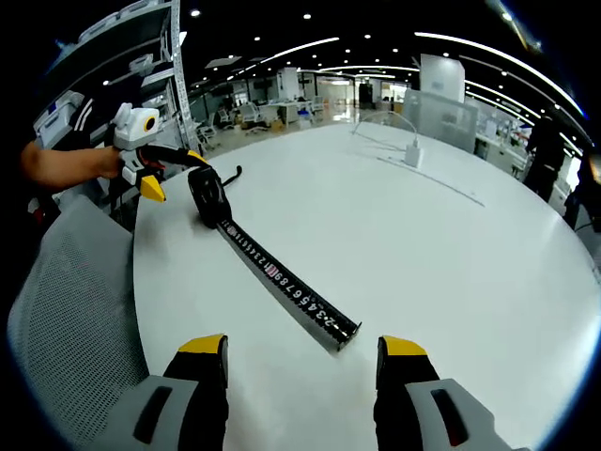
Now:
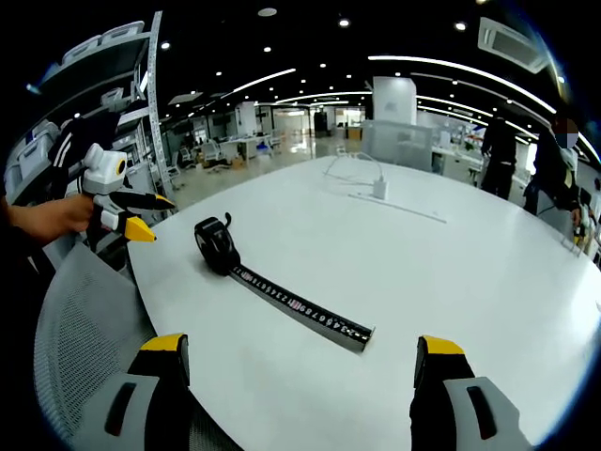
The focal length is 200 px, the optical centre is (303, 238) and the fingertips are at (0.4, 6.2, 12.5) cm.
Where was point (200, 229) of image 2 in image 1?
[192, 177]
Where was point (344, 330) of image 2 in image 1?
[320, 316]
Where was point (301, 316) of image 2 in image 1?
[274, 286]
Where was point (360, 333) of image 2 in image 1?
[340, 326]
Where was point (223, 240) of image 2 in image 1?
[209, 187]
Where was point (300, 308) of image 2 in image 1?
[275, 276]
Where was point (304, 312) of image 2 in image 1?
[279, 281]
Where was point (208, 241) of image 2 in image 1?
[198, 189]
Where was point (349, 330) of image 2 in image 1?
[328, 318]
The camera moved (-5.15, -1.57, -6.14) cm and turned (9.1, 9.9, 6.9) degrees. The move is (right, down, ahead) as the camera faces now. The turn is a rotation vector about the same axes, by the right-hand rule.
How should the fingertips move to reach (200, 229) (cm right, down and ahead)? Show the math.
In image 1: (192, 177)
Lens distortion: too large to triangulate
Depth ≈ 30.2 cm
Right of the camera ≈ -17.2 cm
Down from the camera ≈ -1.5 cm
Offset = (right, down, depth) - fingertips = (-17.2, -1.5, 30.2) - (0.4, 6.2, 12.5) = (-17.6, -7.7, 17.7) cm
If I closed now, would that point be between the fingertips? no
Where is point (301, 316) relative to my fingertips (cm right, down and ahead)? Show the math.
In image 1: (274, 286)
Lens distortion: small
With the camera's turn undone = (274, 286) rotated by (-9.1, -9.9, -6.9) degrees = (243, 330)
Shift in x = 243 - 301 = -58 px
Pixels from centre = 243 - 303 = -60 px
Depth = (focal length · move right - pixels from centre · move ahead) / shift = (200 · (-5.15) - (-60) · (-6.14)) / (-58) = (-1030 - 368.4) / (-58) = -1398.4 / (-58) = 24.1 cm
Right of the camera ≈ -0.2 cm
Down from the camera ≈ 9.9 cm
Offset = (right, down, depth) - fingertips = (-0.2, 9.9, 24.1) - (0.4, 6.2, 12.5) = (-0.6, 3.7, 11.6) cm
If I closed now, would that point be between the fingertips? no
